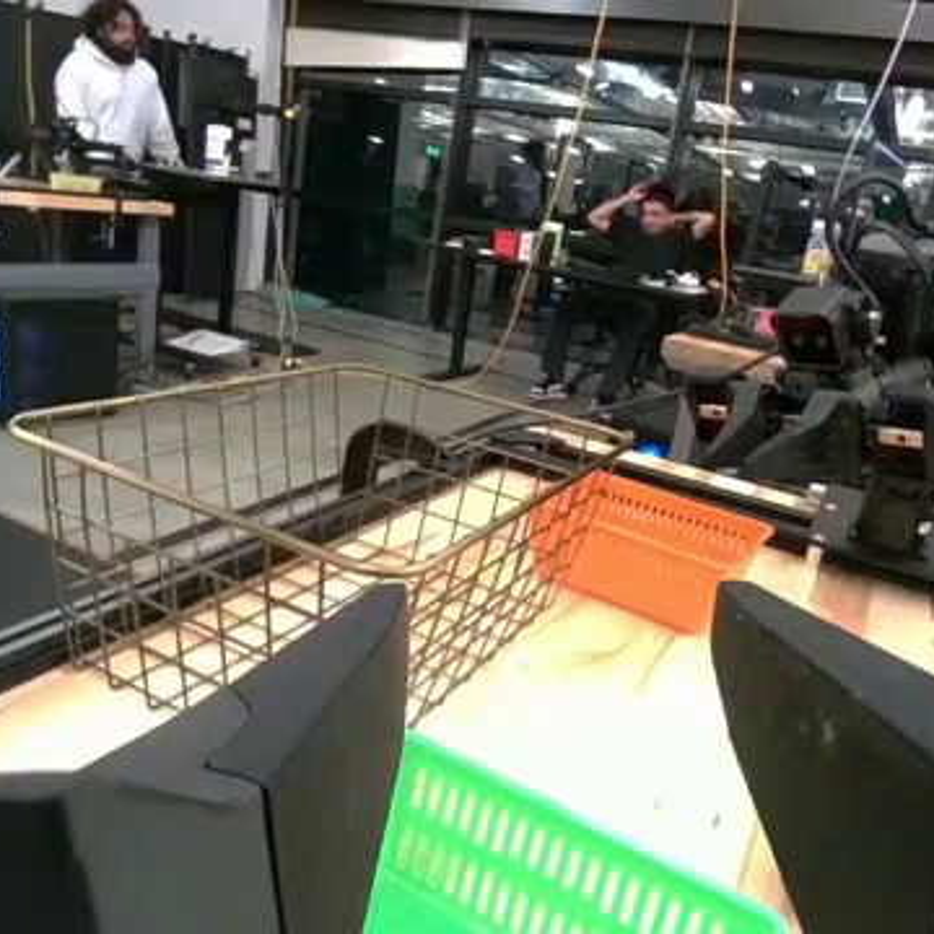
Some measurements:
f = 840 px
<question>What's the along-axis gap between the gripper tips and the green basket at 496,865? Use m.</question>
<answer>0.131 m along the approach axis.</answer>
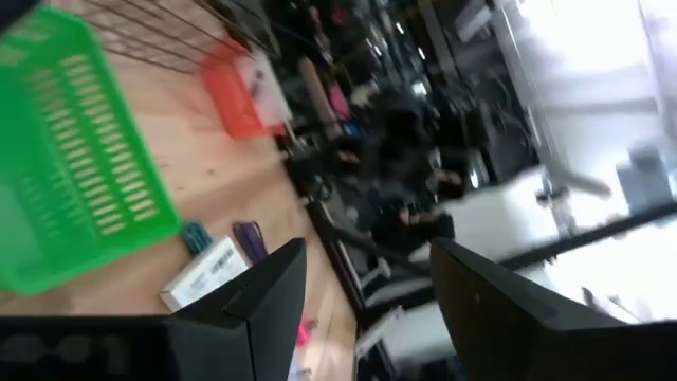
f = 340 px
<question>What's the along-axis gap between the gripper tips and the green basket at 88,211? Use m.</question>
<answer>0.116 m along the approach axis.</answer>
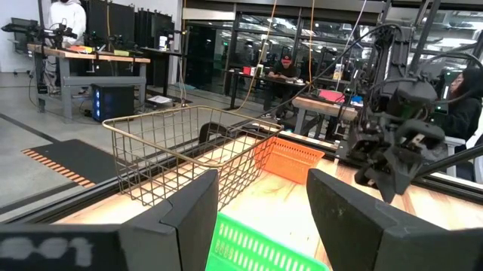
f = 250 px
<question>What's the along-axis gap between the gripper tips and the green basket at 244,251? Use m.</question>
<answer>0.131 m along the approach axis.</answer>
